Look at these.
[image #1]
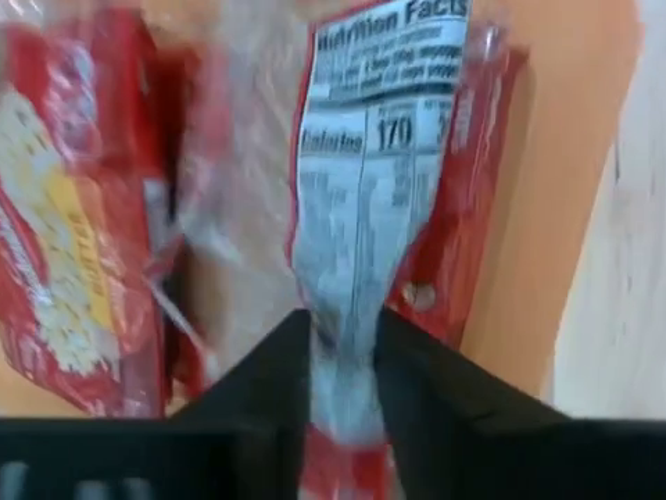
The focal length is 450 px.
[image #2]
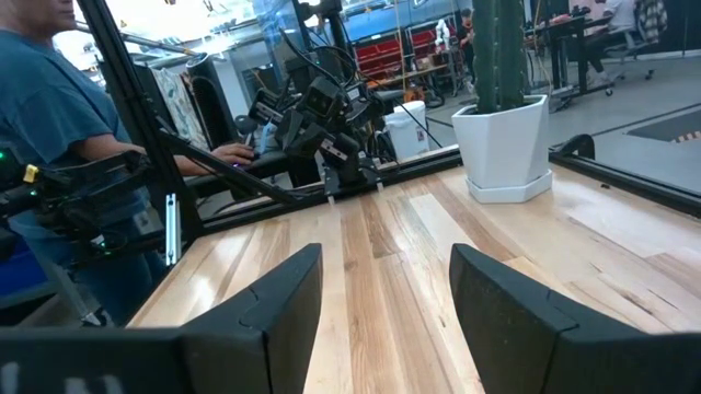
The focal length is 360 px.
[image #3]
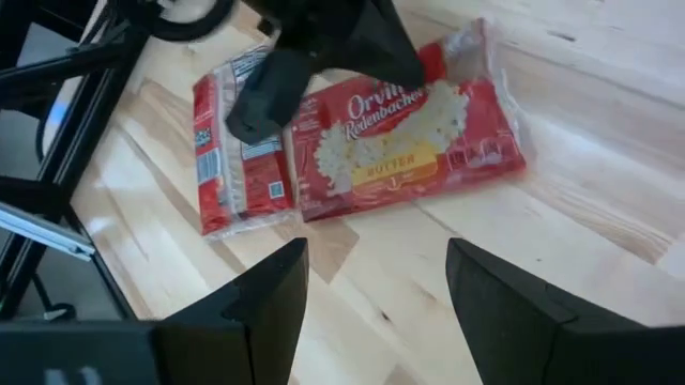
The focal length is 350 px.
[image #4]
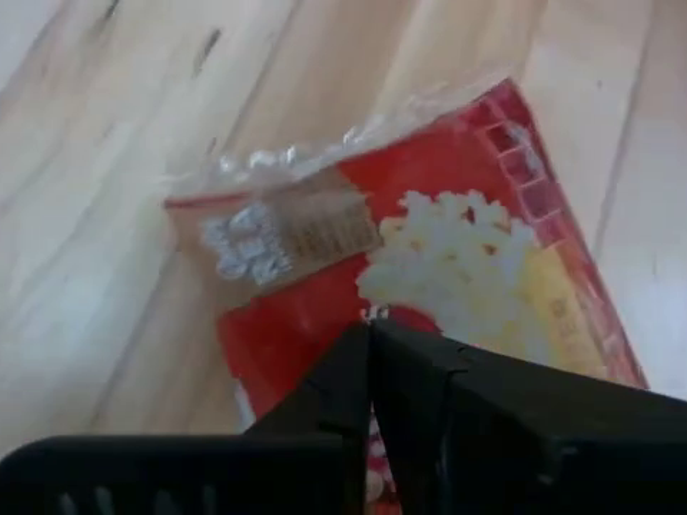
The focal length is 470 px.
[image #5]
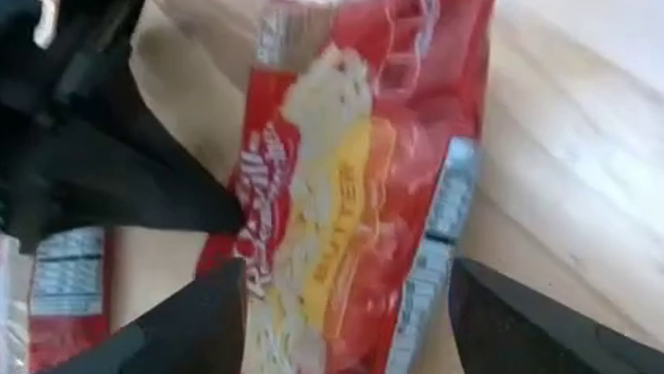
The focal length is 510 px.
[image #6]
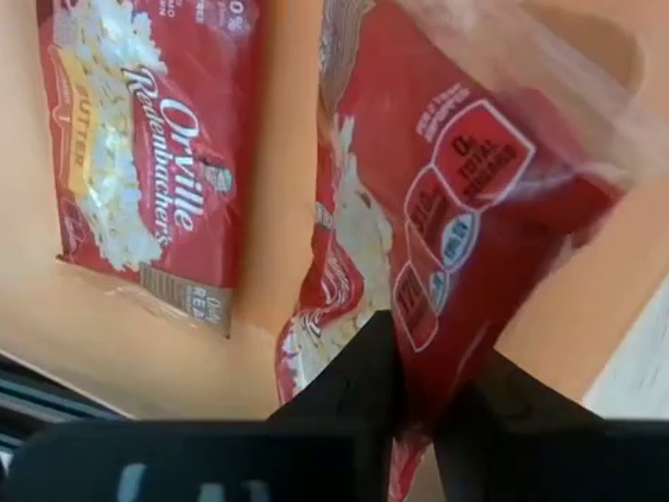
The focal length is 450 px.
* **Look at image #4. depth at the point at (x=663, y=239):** 17.5 cm
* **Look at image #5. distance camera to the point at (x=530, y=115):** 16.9 cm
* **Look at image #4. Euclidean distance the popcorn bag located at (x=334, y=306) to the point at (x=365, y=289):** 0.9 cm
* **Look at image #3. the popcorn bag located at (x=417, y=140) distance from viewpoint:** 22.8 cm
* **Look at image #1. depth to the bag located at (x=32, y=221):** 15.2 cm
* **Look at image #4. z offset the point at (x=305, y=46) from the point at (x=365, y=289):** 2.9 cm
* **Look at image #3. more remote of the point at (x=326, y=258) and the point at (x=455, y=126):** The point at (x=326, y=258)
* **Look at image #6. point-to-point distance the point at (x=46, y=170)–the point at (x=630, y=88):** 25.5 cm
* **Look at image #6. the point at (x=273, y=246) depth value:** 19.5 cm
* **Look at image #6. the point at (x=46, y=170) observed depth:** 23.2 cm
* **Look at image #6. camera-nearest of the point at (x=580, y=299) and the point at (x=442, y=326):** The point at (x=442, y=326)
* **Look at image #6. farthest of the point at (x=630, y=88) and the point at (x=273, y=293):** The point at (x=273, y=293)
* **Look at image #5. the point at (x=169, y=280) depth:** 22.1 cm
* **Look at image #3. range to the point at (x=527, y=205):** 20.7 cm
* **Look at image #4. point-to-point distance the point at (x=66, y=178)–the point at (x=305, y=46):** 8.0 cm
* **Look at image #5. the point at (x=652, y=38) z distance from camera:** 15.8 cm
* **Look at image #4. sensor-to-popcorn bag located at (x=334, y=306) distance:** 11.3 cm
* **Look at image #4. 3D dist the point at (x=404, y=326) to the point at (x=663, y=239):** 13.2 cm
